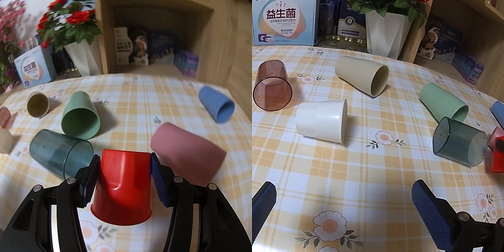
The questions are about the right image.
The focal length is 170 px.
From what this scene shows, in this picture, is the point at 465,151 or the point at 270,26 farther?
the point at 270,26

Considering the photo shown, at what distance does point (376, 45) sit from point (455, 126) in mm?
421

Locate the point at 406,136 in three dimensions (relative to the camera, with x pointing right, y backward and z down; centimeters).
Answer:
(5.3, -30.4, 1.9)

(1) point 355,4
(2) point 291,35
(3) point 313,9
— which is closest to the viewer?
(1) point 355,4

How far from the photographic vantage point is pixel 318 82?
1.155ft

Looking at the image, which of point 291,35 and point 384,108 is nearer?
point 384,108

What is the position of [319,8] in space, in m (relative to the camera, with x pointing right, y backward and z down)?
(-0.215, -0.554, -0.503)

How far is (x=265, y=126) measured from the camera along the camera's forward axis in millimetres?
230

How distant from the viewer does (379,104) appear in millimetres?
348

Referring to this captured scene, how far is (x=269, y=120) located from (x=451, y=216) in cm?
28.6

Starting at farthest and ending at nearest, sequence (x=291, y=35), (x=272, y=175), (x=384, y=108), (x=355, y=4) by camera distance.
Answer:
(x=291, y=35)
(x=355, y=4)
(x=384, y=108)
(x=272, y=175)

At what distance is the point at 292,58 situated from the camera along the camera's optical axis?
1.343 ft

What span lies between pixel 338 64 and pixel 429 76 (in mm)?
326

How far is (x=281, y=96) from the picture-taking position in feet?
0.82

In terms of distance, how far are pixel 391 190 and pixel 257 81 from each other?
270mm

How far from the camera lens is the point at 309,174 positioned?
0.660 feet

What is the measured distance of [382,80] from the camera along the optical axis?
0.37 metres

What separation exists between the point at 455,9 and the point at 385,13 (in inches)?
23.54

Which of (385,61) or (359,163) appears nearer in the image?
(359,163)

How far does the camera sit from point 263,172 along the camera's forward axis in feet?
0.59

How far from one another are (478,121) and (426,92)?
0.21 meters

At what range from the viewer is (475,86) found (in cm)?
73.7

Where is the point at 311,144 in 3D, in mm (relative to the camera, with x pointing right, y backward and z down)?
(-98, -235, 27)
